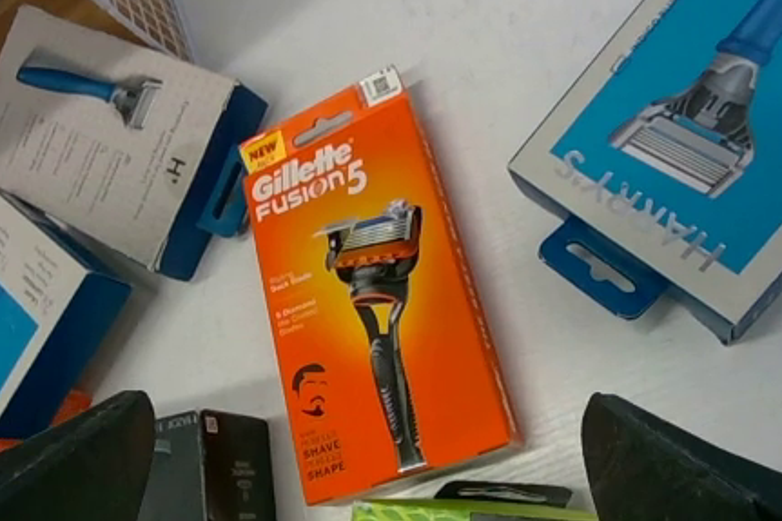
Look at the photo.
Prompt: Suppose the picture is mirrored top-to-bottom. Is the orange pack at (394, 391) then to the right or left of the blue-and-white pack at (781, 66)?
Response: left

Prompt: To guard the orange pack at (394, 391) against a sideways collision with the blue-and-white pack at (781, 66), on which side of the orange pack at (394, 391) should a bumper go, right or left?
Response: right

